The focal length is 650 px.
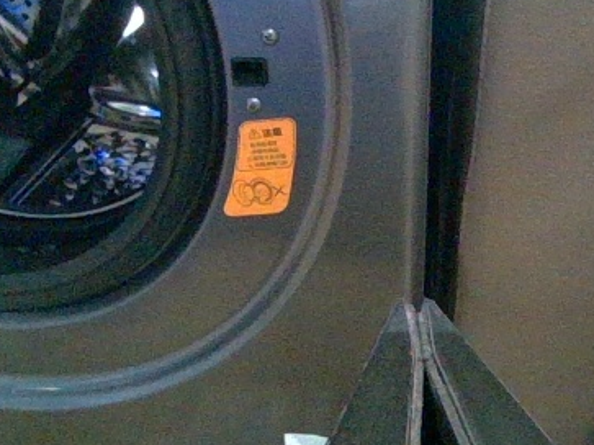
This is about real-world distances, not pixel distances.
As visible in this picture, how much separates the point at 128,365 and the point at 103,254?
0.283 feet

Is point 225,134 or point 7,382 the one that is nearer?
point 225,134

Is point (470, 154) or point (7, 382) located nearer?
point (470, 154)

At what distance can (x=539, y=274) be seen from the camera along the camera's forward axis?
0.388m

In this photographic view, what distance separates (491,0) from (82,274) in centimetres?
30.9

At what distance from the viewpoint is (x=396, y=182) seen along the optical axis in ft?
1.124

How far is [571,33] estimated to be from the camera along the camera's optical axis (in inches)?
11.87

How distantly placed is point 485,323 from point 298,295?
0.125 meters

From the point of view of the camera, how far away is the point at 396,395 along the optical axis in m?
0.080

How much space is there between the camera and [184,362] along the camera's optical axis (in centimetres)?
45.2

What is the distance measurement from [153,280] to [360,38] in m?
0.211

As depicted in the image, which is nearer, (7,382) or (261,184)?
(261,184)

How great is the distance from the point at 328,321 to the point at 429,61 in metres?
0.171

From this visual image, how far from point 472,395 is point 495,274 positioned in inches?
13.14

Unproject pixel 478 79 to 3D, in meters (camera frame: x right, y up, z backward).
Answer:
(0.093, 0.073, -0.324)

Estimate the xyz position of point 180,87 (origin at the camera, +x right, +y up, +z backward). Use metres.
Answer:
(-0.060, 0.070, -0.338)

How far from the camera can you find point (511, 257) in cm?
38.5

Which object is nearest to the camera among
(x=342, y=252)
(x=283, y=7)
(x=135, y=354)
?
(x=283, y=7)

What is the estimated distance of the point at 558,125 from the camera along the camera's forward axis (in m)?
0.330

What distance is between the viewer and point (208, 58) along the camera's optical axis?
32.5cm

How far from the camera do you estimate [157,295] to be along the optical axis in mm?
423

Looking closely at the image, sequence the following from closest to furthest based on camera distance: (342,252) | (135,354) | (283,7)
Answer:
(283,7) < (342,252) < (135,354)

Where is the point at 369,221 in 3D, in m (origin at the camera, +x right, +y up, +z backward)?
(0.040, 0.001, -0.358)
